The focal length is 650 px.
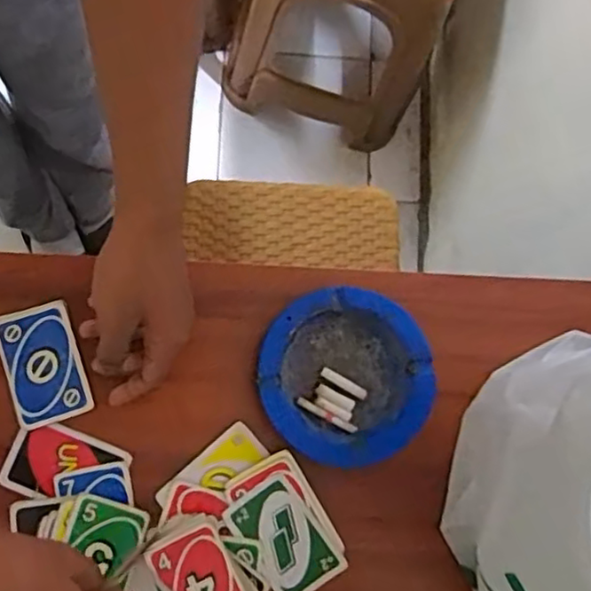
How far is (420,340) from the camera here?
514 mm

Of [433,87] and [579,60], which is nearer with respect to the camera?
[579,60]

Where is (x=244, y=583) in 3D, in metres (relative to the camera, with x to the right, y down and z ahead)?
(-0.037, 0.206, 0.463)

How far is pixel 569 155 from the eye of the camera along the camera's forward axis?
3.027 feet

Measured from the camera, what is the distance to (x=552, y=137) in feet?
3.152

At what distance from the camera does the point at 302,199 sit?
2.647 ft

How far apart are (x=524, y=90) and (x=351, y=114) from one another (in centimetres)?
29.5

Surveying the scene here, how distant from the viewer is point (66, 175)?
3.413 feet

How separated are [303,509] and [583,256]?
60.1 cm

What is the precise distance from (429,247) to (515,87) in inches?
13.30

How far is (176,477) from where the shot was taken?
0.477 meters

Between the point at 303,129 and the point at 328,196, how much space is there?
57.9 cm

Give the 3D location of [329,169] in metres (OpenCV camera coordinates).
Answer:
(0.064, -0.253, 1.345)

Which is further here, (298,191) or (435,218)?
(435,218)

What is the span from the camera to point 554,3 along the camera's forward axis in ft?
3.090

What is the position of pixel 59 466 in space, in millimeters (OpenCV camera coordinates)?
(-175, 127, 462)

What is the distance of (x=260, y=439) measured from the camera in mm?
492

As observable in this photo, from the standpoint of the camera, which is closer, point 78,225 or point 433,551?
point 433,551

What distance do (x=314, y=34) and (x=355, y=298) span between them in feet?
3.284

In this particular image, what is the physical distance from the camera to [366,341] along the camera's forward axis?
51.9 cm

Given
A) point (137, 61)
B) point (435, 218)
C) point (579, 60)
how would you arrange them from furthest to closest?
point (435, 218), point (579, 60), point (137, 61)

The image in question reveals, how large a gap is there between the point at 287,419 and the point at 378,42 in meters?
1.080

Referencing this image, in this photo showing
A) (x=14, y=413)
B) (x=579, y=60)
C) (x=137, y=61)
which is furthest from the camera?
(x=579, y=60)
